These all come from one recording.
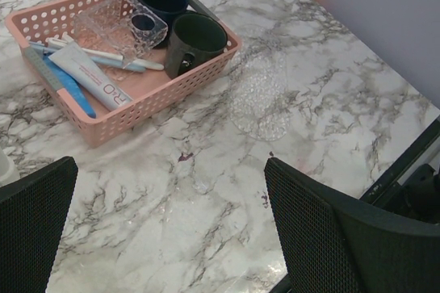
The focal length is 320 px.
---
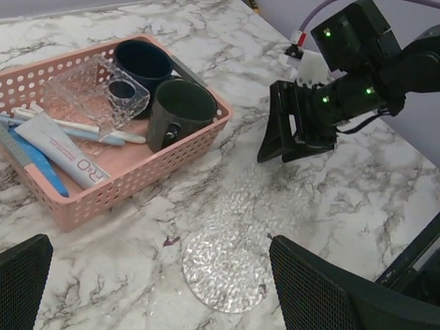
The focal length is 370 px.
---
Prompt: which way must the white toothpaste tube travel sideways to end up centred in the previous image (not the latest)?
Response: right

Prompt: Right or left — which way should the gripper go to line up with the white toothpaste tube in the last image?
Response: left

